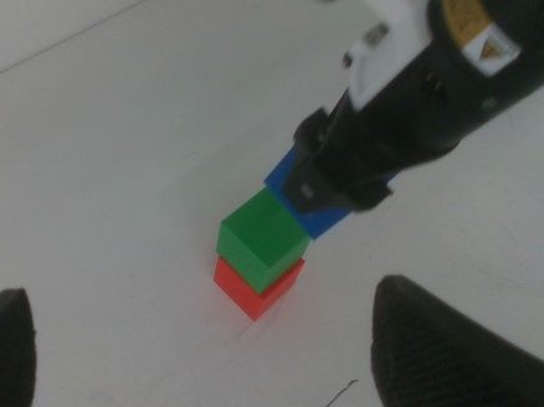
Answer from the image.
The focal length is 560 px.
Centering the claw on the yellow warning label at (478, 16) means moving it ten centimetres right and five centimetres up.
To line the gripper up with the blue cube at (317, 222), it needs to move seven centimetres right.
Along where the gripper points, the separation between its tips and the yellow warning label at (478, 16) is eleven centimetres.
